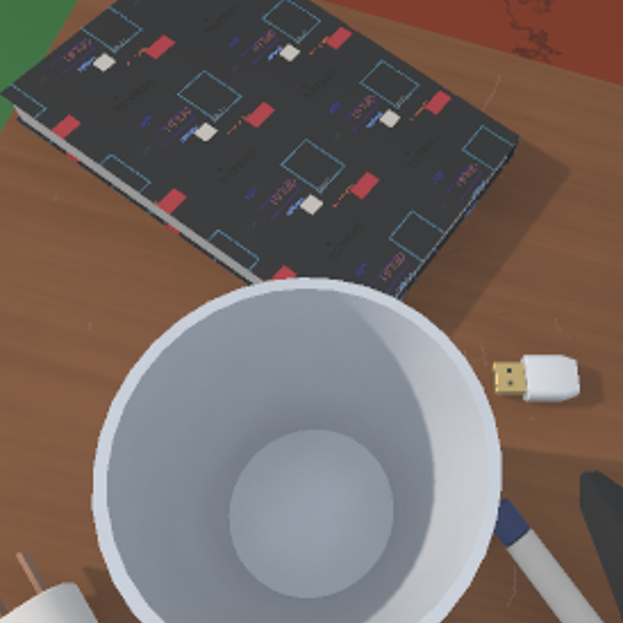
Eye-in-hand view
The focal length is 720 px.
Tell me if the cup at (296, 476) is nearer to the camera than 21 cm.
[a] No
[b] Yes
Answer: [a] No
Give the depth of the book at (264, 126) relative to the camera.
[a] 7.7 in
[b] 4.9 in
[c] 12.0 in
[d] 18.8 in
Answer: [c] 12.0 in
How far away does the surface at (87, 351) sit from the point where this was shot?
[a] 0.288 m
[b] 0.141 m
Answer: [a] 0.288 m
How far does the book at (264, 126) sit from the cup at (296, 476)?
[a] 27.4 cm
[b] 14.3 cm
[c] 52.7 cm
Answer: [b] 14.3 cm
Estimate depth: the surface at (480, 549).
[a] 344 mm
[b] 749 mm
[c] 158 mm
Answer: [c] 158 mm
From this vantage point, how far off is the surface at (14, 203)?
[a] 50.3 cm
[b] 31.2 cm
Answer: [b] 31.2 cm
